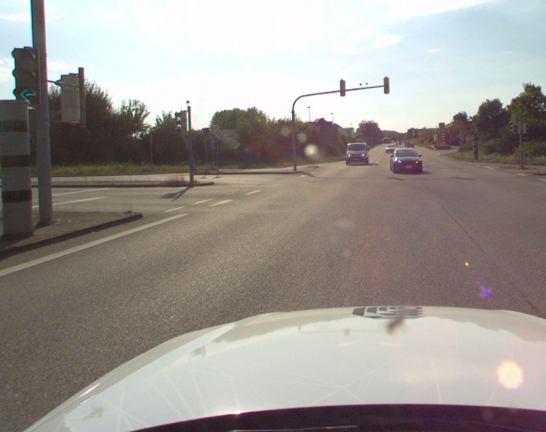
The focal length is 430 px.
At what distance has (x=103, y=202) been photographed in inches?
630

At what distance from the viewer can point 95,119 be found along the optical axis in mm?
51317

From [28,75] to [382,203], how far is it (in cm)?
843

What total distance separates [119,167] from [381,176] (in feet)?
79.3

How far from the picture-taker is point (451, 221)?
8330 millimetres

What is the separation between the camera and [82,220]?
35.4 feet

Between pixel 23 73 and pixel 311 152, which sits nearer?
pixel 23 73

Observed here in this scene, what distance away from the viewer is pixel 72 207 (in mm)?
14853

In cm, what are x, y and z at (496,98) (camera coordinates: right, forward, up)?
(3549, 6097, 1793)

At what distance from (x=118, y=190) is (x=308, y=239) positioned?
14.7 m

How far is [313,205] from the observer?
39.1ft

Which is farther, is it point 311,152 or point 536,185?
point 311,152

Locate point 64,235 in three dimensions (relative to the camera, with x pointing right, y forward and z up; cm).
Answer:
(-355, 906, -26)

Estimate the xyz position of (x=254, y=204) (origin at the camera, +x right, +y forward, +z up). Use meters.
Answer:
(-0.42, 12.96, 0.34)

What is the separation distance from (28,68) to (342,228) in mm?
7022

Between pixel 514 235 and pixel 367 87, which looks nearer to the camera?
pixel 514 235

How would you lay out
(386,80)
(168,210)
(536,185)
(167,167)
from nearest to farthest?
1. (168,210)
2. (536,185)
3. (386,80)
4. (167,167)

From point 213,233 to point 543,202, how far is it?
830 cm

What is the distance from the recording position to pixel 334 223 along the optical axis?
906 cm

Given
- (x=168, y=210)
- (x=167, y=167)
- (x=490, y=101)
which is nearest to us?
(x=168, y=210)

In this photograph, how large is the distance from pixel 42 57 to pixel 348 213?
23.9ft

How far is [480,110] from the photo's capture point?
6091cm

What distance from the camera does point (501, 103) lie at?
6035 cm
